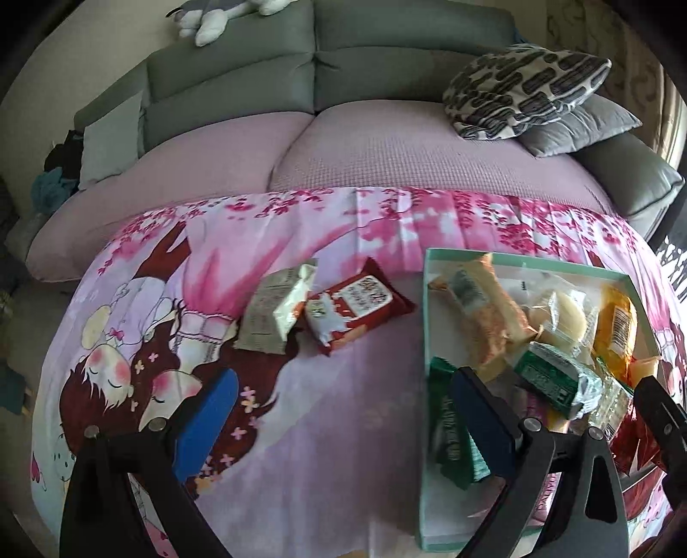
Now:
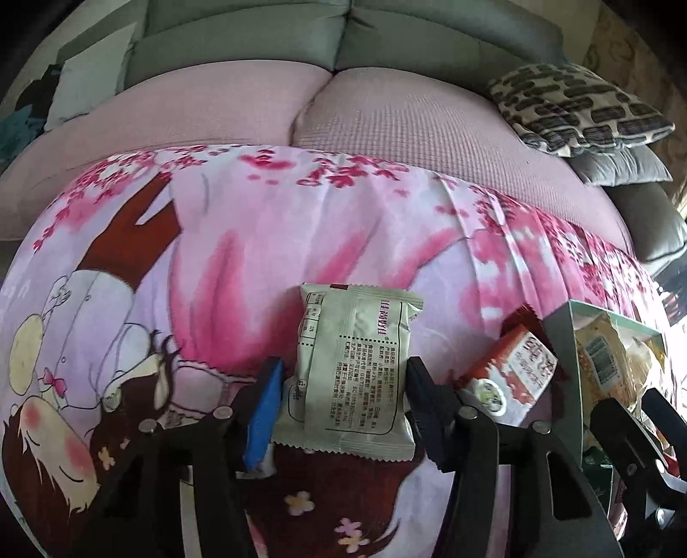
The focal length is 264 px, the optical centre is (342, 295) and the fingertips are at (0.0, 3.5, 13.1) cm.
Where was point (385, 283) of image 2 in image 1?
[292, 262]
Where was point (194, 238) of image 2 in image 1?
[197, 254]
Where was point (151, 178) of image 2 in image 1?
[174, 225]
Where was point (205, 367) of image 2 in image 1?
[196, 312]
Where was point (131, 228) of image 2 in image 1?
[164, 254]
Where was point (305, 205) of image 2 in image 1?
[256, 229]
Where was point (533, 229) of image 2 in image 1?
[439, 208]
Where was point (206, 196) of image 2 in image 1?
[205, 232]
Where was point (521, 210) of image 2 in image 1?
[432, 197]
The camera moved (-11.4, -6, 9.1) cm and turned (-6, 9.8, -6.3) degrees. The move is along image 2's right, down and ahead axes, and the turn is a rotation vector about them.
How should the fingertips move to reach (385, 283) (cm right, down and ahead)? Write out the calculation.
Match in image 1: (292, 262)
Lens distortion: small
With the camera's turn undone = (292, 262) rotated by (6, -9.8, 6.3) degrees = (248, 223)
Parallax in x = 248 − 385 = -137 px
Pixels from centre = 248 − 342 = -94 px
Depth = (focal length × move right − pixels from centre × move ahead) ÷ parallax = (264 × (-11.4) − (-94) × 9.1) ÷ (-137) = (-3009.6 − (-855.4)) ÷ (-137) = -2154.2 ÷ (-137) = 15.7 cm
Right of the camera = (x − centre x) × depth ÷ focal length = (385 − 342) × 15.7 ÷ 264 = 2.6 cm
Down from the camera = (y − centre y) × depth ÷ focal length = (283 − 295) × 15.7 ÷ 264 = -0.7 cm
Offset = (right, down, depth) − fingertips = (2.6, -0.7, 15.7) − (0.0, 3.5, 13.1) = (2.6, -4.2, 2.6) cm
Between the fingers? no
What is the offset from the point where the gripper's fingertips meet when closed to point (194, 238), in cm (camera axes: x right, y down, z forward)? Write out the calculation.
Match in image 1: (197, 254)
Lens distortion: too large to triangulate
Depth ≈ 14.7 cm
Right of the camera ≈ -9.5 cm
Down from the camera ≈ -3.7 cm
Offset = (right, down, depth) − fingertips = (-9.5, -3.7, 14.7) − (0.0, 3.5, 13.1) = (-9.5, -7.2, 1.6) cm
Between the fingers? no
